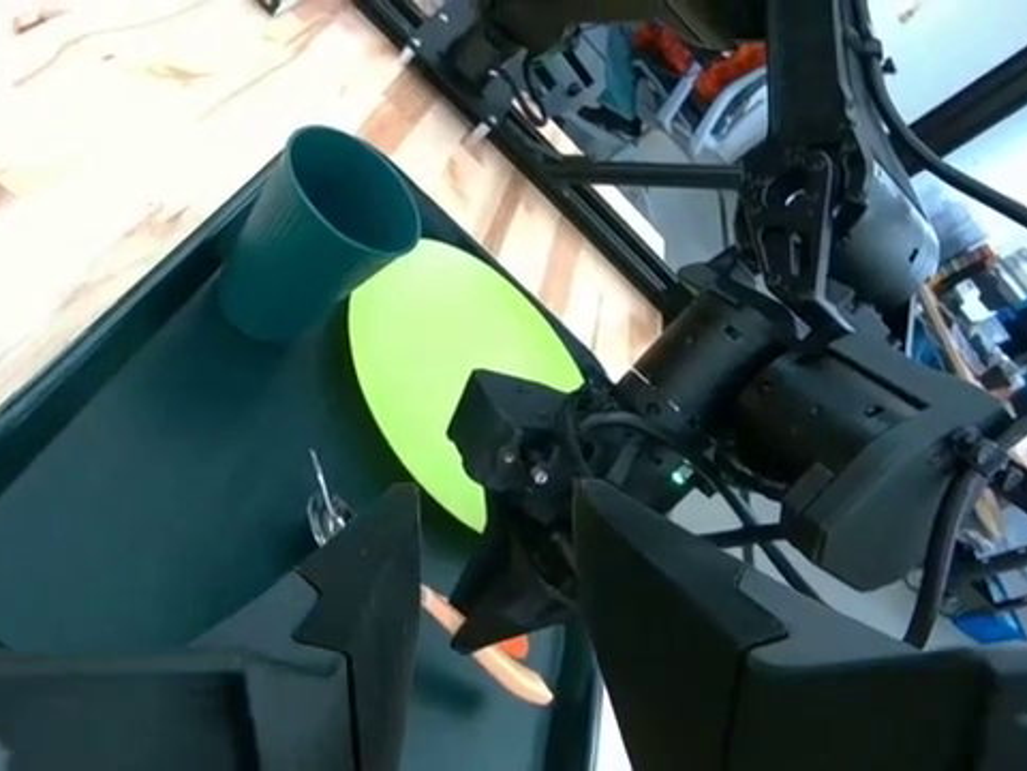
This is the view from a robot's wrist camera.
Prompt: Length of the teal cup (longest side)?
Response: about 12.3 centimeters

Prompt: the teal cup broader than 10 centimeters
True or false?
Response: false

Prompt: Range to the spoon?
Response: about 37.6 centimeters

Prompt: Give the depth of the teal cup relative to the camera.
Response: about 31.8 centimeters

